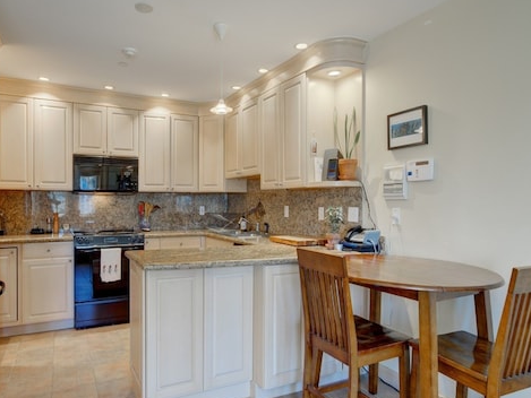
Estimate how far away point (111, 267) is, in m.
3.656
